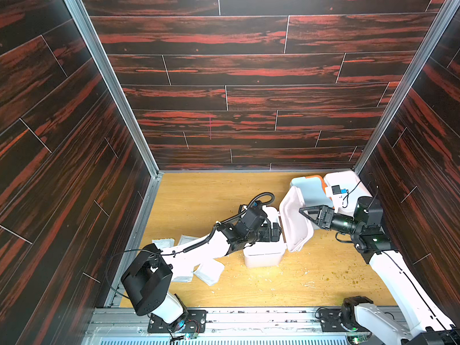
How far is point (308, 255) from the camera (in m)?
0.915
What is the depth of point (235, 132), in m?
1.041
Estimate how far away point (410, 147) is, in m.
0.849
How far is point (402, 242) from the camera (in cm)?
91.1
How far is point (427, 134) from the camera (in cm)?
76.9
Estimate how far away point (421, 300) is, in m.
0.434
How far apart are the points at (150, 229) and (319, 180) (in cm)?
82.8
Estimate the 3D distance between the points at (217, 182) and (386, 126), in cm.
88.4
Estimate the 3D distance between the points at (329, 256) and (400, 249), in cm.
31.0
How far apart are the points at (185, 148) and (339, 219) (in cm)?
83.2
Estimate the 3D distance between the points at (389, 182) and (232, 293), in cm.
85.9
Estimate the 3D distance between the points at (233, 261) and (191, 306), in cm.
22.8
